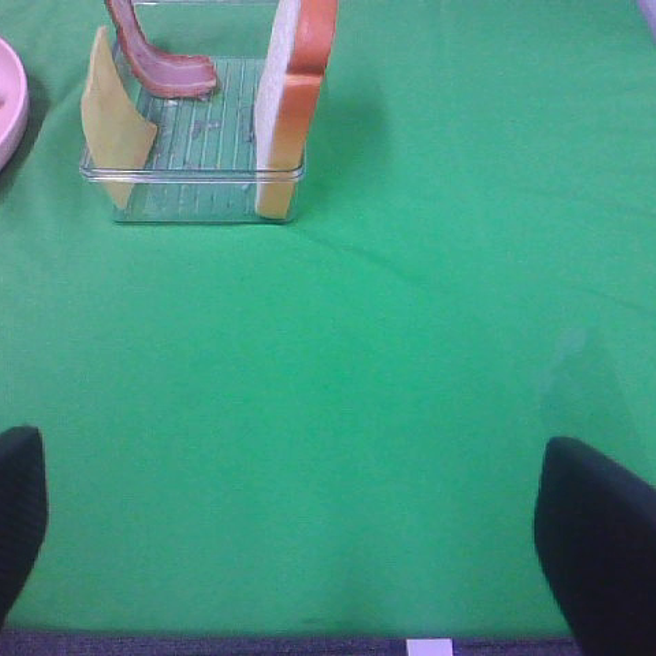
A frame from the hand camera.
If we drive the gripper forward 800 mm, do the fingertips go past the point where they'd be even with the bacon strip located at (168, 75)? yes
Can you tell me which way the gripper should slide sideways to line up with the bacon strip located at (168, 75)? left
